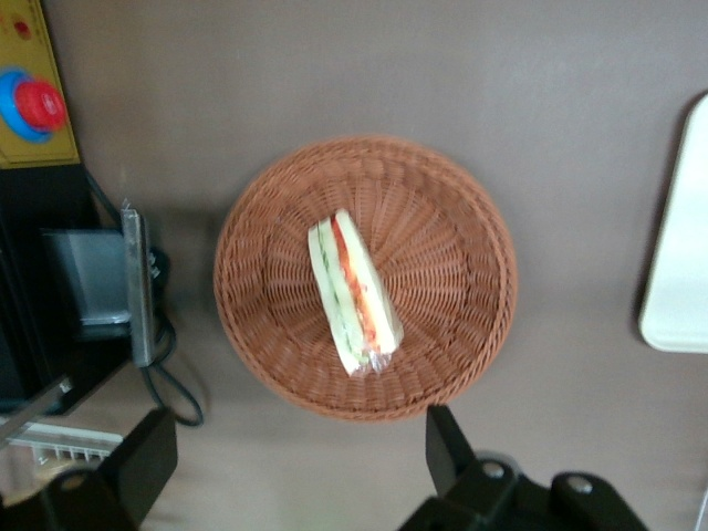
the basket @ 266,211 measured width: 29.1 centimeters
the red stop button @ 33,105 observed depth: 36.1 centimeters
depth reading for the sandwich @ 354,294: 37.6 centimeters
